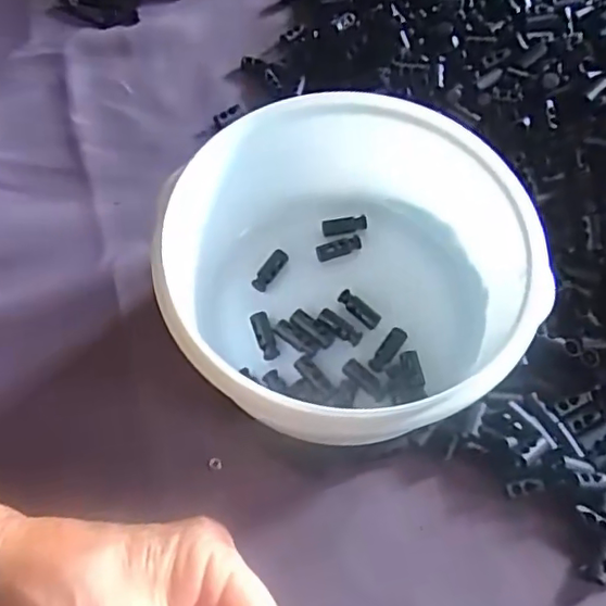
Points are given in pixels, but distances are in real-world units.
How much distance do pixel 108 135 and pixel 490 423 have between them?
277 mm

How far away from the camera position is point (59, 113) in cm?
39.7

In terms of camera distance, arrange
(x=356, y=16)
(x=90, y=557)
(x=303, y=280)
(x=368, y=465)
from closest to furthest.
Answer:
(x=90, y=557), (x=368, y=465), (x=303, y=280), (x=356, y=16)

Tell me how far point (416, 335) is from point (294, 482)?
96 mm

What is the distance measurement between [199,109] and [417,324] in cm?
19.3

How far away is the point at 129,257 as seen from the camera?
1.124 feet

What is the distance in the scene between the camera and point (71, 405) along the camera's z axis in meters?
0.32

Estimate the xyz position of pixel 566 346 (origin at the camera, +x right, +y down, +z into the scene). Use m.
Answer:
(0.129, 0.022, 0.312)

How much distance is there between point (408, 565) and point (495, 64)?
0.884 ft

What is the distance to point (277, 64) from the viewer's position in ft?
1.35

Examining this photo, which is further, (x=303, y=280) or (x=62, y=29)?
(x=62, y=29)

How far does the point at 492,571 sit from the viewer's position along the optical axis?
0.919ft

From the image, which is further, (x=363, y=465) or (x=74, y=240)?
(x=74, y=240)

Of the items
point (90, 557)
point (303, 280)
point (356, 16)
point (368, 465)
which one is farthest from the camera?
point (356, 16)

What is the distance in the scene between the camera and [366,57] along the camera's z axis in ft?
1.25

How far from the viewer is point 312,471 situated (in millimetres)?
300

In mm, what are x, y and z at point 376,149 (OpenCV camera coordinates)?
(38, -79, 326)

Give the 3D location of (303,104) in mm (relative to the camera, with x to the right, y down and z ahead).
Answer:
(0, -95, 303)

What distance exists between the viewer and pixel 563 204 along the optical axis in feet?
1.08

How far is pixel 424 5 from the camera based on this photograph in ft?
1.28

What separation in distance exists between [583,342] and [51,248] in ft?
0.93

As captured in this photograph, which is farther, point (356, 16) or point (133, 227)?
point (356, 16)

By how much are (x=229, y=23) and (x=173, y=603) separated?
14.12 inches
